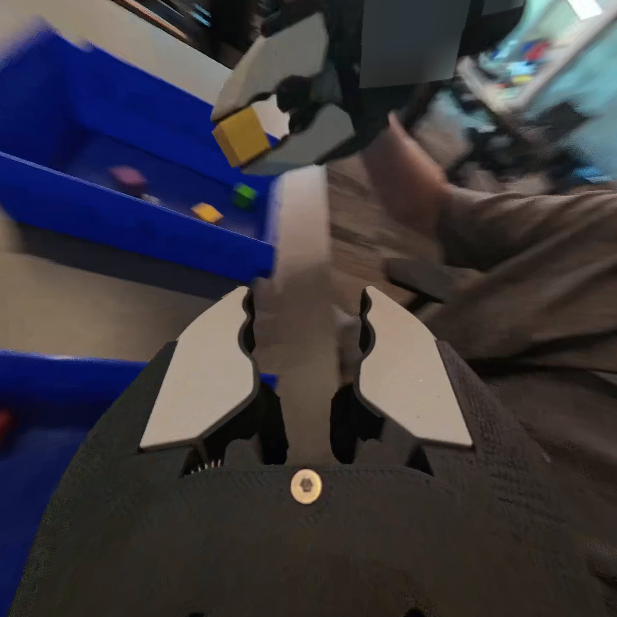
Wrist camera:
> How long would a straight line from the spot at (532, 71) to the spot at (127, 66) be?
(1) 104 inches
(2) 191 inches
(2)
> Compare the depth of the spot at (532, 71) and the spot at (127, 66). Which is farther?
(1) the spot at (532, 71)
(2) the spot at (127, 66)
(1)
> Find the depth of the spot at (358, 448).
(1) 23 inches
(2) 12 inches
(3) 43 inches
(4) 81 inches
(2)
> Find the depth of the spot at (243, 222).
(1) 17 inches
(2) 26 inches
(1)
> the depth at the spot at (205, 496)?
(1) 1 inch
(2) 4 inches
(3) 2 inches
(3)
